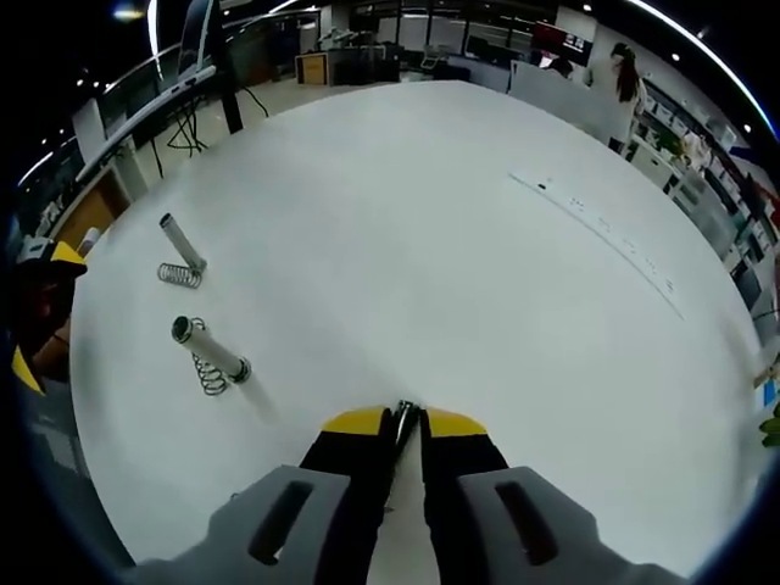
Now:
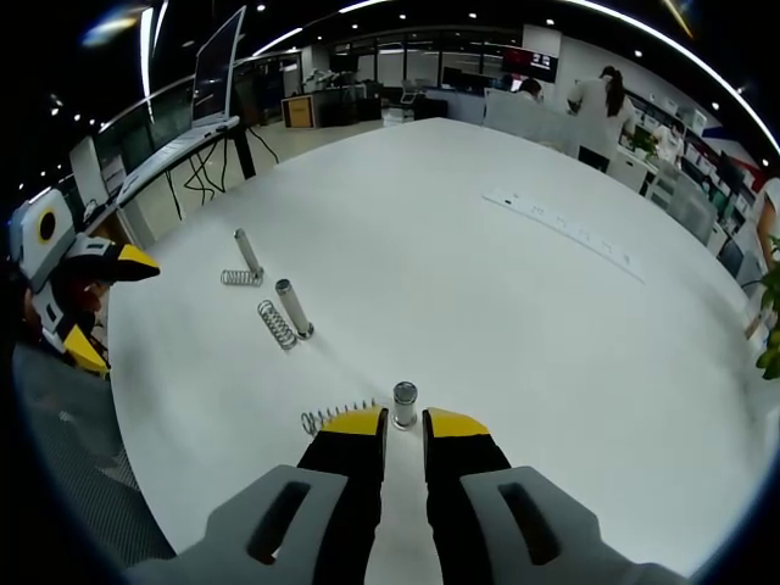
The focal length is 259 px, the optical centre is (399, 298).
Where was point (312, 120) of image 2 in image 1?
[326, 77]
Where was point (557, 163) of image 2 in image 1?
[590, 149]
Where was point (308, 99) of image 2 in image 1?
[324, 56]
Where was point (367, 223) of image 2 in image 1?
[347, 200]
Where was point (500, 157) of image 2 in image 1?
[528, 131]
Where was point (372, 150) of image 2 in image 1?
[375, 106]
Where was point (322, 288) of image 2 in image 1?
[267, 300]
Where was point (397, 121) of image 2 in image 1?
[414, 82]
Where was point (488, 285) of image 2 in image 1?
[507, 317]
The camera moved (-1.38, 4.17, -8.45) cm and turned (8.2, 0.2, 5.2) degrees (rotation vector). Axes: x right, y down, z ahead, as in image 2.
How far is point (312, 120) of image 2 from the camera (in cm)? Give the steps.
Match in image 1: (326, 77)
Lens distortion: too large to triangulate
Depth ~ 373.4 cm
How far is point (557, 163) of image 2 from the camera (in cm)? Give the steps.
Match in image 1: (590, 149)
Lens distortion: too large to triangulate
Depth ~ 55.9 cm
